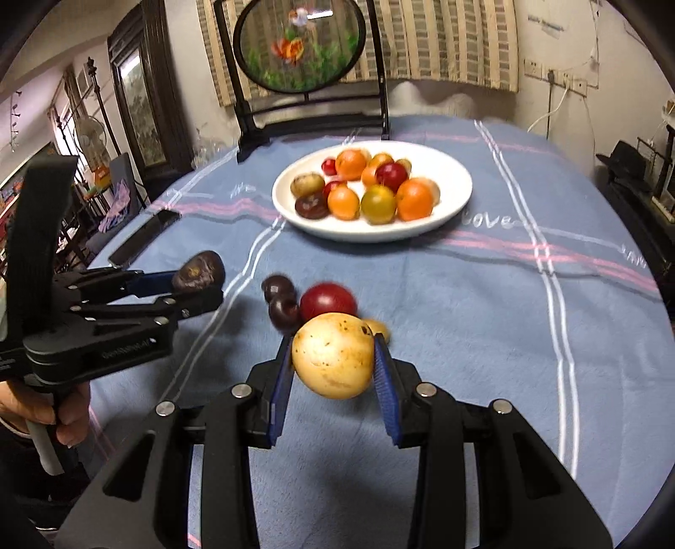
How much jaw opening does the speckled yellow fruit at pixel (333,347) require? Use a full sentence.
The real-world width of the speckled yellow fruit at pixel (333,347) is close to 3.3cm.
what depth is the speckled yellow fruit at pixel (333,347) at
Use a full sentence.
The speckled yellow fruit at pixel (333,347) is at a depth of 9.7cm.
